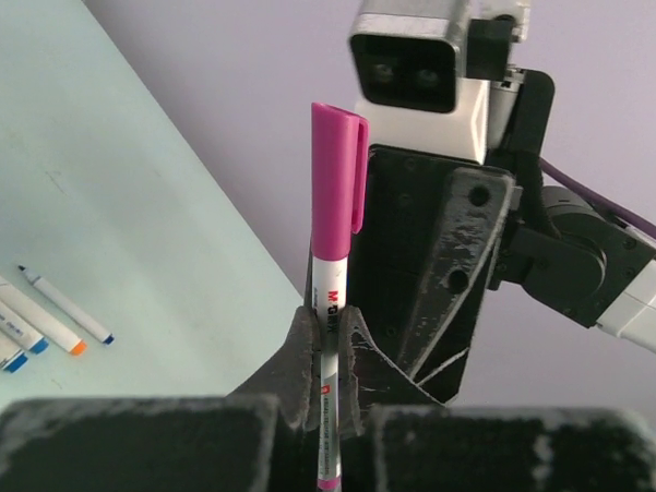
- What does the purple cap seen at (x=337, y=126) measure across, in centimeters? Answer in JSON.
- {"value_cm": 1.4}
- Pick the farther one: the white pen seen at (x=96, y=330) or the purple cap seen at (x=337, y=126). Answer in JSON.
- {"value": "white pen"}
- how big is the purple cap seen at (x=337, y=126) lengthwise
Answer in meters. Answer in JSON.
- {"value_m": 0.039}
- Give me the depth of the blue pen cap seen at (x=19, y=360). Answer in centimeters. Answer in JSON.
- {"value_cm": 30.4}
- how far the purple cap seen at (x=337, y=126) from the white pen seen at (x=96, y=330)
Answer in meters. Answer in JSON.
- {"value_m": 0.334}
